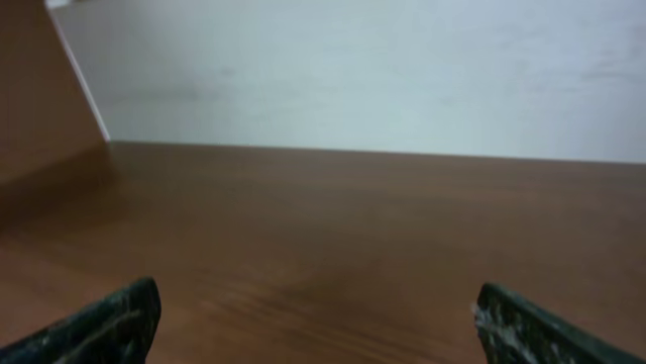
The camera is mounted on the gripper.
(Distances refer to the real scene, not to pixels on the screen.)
[request] How far is the point at column 339, row 33 located from the point at column 581, row 312?
[reply] ~514 mm
[request] How far is the point at column 445, row 88 located from the point at column 196, row 299?
[reply] ~486 mm
[request] How far is the point at column 550, row 16 located from the point at column 185, row 126?
[reply] ~777 mm
[request] What's the depth of the point at column 185, row 126 in this frame?
[reply] ~840 mm
[request] So how far away from us is the point at column 196, row 299 in this picture?
[reply] ~365 mm
[request] What's the distance from my viewpoint to the point at column 550, row 16?
[reply] ~449 mm
[request] distance camera the point at column 339, row 33
[reply] ~577 mm
